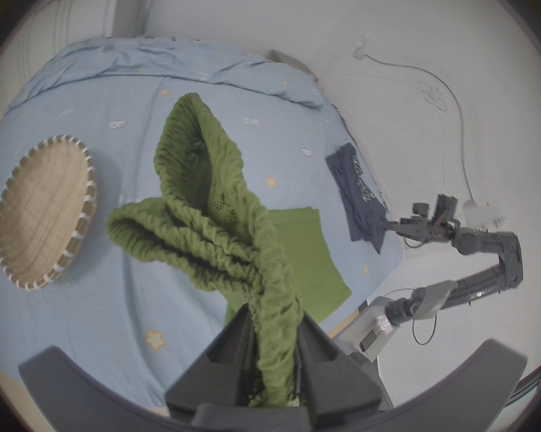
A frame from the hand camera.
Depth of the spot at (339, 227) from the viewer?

495 millimetres

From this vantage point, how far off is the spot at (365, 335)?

351 millimetres

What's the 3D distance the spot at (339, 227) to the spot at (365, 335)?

353 millimetres

